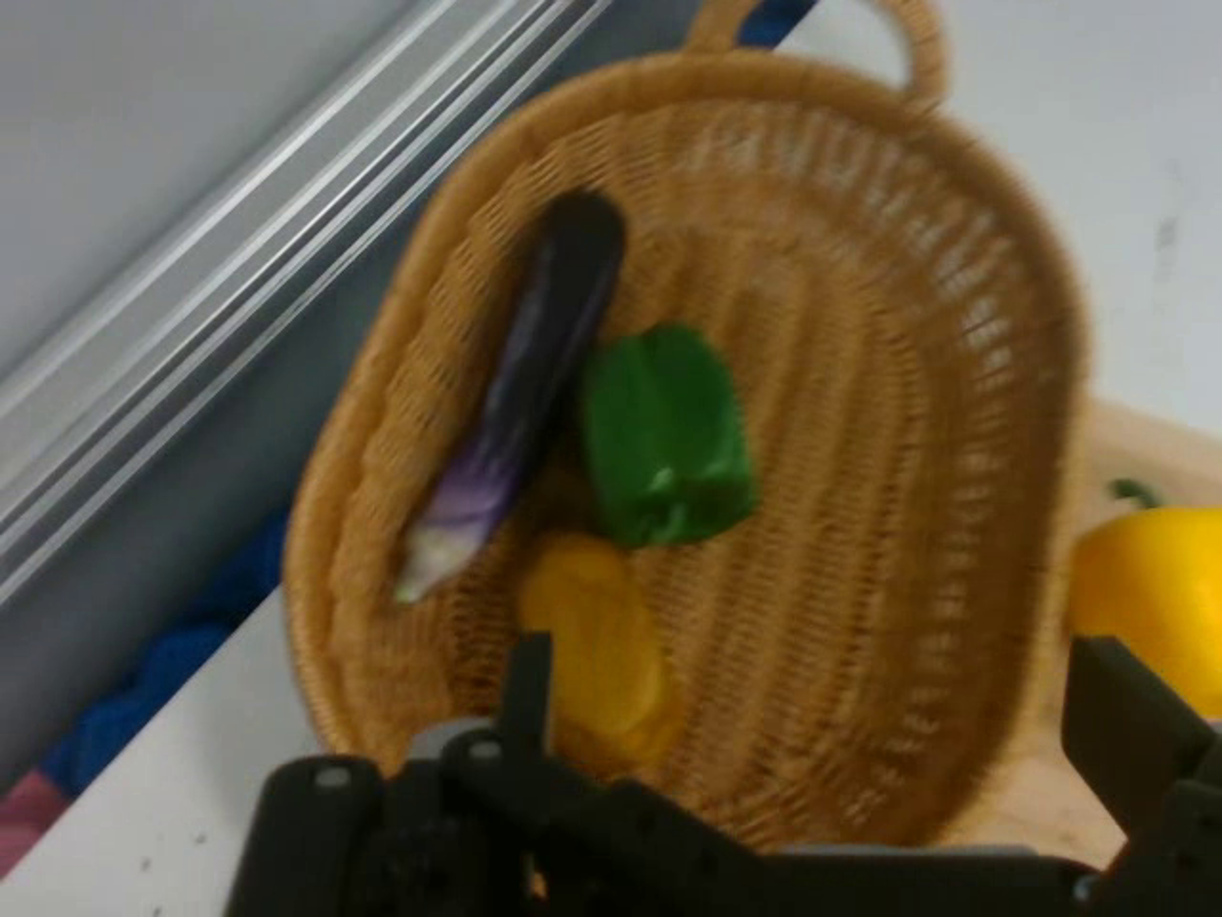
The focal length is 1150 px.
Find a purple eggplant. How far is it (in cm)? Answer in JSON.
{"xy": [537, 365], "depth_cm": 47.0}
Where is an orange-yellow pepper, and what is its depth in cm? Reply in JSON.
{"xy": [594, 640], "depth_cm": 40.9}
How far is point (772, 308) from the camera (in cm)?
51.2
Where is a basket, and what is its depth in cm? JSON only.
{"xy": [993, 365], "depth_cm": 46.1}
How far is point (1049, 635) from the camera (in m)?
0.388
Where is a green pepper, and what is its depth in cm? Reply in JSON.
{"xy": [659, 440], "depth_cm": 42.6}
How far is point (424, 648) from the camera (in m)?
0.456
